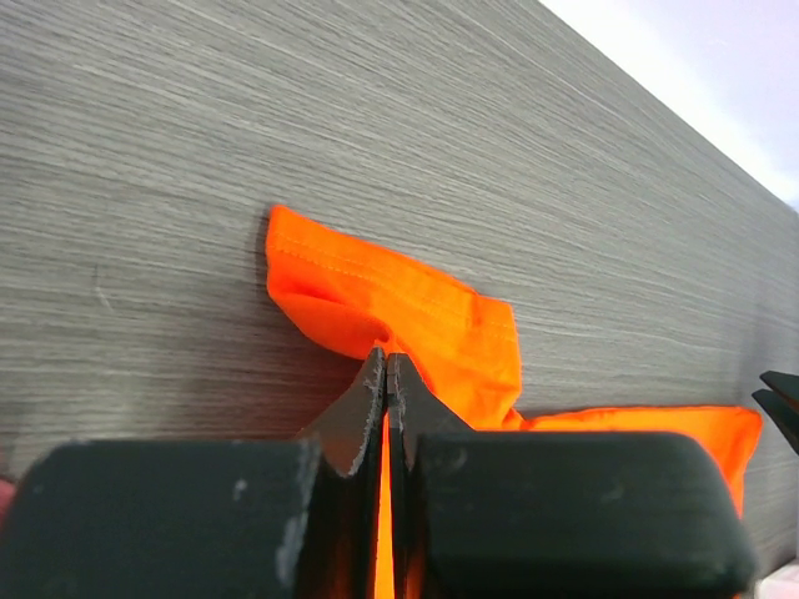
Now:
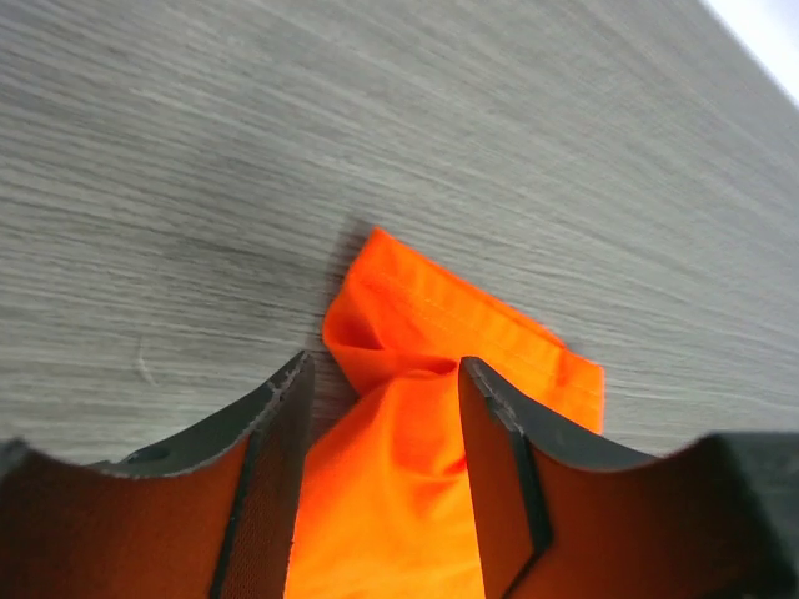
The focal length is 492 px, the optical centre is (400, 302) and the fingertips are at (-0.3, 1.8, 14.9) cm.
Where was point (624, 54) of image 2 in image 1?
[485, 42]
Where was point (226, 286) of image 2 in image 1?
[168, 225]
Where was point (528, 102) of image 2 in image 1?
[409, 79]
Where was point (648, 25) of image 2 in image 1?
[501, 21]
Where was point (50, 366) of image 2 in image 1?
[18, 291]
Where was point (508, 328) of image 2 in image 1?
[421, 278]
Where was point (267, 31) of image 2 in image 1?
[182, 22]
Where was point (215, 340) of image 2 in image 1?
[162, 271]
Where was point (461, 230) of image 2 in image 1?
[367, 182]
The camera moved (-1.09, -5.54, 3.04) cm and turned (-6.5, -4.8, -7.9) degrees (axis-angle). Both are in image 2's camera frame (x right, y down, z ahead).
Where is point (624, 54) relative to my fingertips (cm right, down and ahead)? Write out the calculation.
Match in image 1: (485, 42)
Lens distortion: small
Without the rotation = (485, 42) rotated by (6.5, 4.8, 7.9) degrees = (578, -22)
Shift in y = -22 − 54 = -76 px
Pixels from centre = -22 − 302 = -324 px
Depth = (focal length × move down − pixels from centre × move ahead) / shift = (492 × (-5.54) − (-324) × 3.04) / (-76) = (-2725.68 − (-984.96)) / (-76) = -1740.72 / (-76) = 22.9 cm
Right of the camera ≈ 10.6 cm
Down from the camera ≈ -11.7 cm
Offset = (right, down, depth) − fingertips = (10.6, -11.7, 22.9) − (-0.3, 1.8, 14.9) = (10.9, -13.5, 8.0) cm
Is that point where the fingertips would close? no
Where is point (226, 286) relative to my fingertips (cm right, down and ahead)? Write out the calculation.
Match in image 1: (168, 225)
Lens distortion: small
Without the rotation = (168, 225) rotated by (6.5, 4.8, 7.9) degrees = (227, 142)
Shift in y = 142 − 286 = -144 px
Pixels from centre = 142 − 302 = -160 px
Depth = (focal length × move down − pixels from centre × move ahead) / shift = (492 × (-5.54) − (-160) × 3.04) / (-144) = (-2725.68 − (-486.4)) / (-144) = -2239.28 / (-144) = 15.6 cm
Right of the camera = (x − centre x) × depth / focal length = (226 − 400) × 15.6 / 492 = -5.5 cm
Down from the camera = (y − centre y) × depth / focal length = (286 − 302) × 15.6 / 492 = -0.5 cm
Offset = (right, down, depth) − fingertips = (-5.5, -0.5, 15.6) − (-0.3, 1.8, 14.9) = (-5.2, -2.3, 0.7) cm
Is that point where the fingertips would close? no
